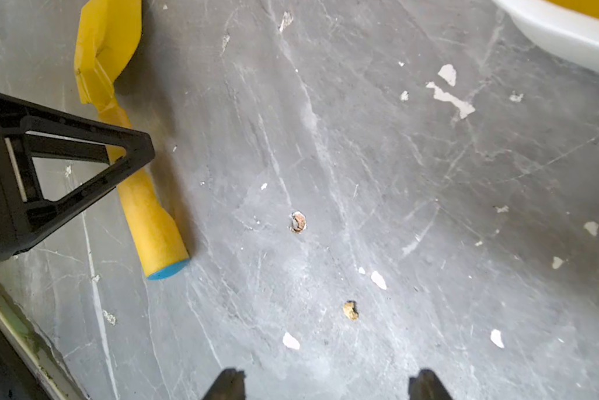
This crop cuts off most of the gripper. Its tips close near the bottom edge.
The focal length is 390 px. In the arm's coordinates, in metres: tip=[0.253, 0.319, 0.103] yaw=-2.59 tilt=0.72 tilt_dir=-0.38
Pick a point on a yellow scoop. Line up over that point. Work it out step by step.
Yellow scoop: at (107, 42)
Spot straight below the gripper: (419, 305)
Error right in the picture ≈ -0.192 m
Error up in the picture ≈ 0.139 m
Picture right, in the arm's axes = (cos(yaw), sin(yaw)) = (cos(-2.59), sin(-2.59)) = (-0.852, -0.524)
Picture up, in the arm's axes = (-sin(yaw), cos(yaw)) = (0.524, -0.852)
Move = error right × picture right + error up × picture up = -0.192 × (-0.852, -0.524) + 0.139 × (0.524, -0.852) = (0.236, -0.018) m
Target = tip + move = (0.253, 0.319) + (0.236, -0.018) = (0.489, 0.301) m
Distance to move = √(0.236² + (-0.018)²) = 0.237 m
Lined up before moving (within 0.02 m)? 0.237 ≥ 0.02, so no
